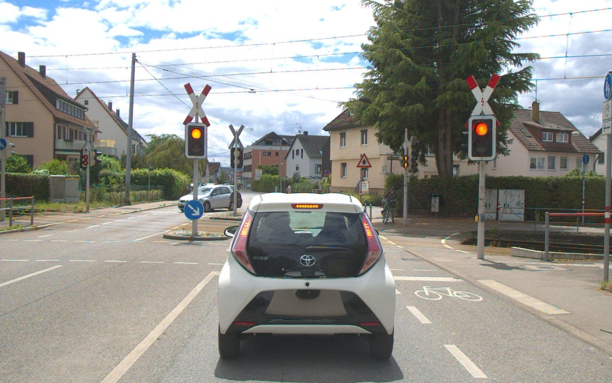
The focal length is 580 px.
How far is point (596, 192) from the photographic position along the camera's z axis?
25278 mm

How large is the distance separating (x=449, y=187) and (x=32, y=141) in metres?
41.1

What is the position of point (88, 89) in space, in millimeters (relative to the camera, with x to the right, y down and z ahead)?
(-29779, -13336, 79267)

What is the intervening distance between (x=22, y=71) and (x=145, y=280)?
5453 cm

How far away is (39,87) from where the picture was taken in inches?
2220

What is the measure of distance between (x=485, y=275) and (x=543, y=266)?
2.21m

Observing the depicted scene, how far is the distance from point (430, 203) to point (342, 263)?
78.9 feet

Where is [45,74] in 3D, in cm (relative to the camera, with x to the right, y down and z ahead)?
(-2901, -1244, 6446)

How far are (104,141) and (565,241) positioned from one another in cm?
5919

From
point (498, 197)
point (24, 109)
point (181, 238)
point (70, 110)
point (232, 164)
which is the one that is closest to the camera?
point (181, 238)

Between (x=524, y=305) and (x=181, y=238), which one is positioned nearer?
(x=524, y=305)

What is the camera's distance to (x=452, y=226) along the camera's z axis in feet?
80.9

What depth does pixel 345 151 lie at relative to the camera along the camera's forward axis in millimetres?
56031

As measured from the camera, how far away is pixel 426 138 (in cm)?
2758

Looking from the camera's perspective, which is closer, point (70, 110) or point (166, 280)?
point (166, 280)

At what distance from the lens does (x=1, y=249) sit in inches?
547

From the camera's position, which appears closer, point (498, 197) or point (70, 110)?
point (498, 197)

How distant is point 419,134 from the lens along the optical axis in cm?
2954

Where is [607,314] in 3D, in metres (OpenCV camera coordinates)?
(3.79, 1.47, 7.29)

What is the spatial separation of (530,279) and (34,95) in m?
52.7

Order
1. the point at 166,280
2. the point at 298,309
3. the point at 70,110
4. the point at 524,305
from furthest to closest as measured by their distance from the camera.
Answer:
1. the point at 70,110
2. the point at 166,280
3. the point at 524,305
4. the point at 298,309

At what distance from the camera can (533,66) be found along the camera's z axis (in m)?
24.6

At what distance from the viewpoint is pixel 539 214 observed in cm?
2604
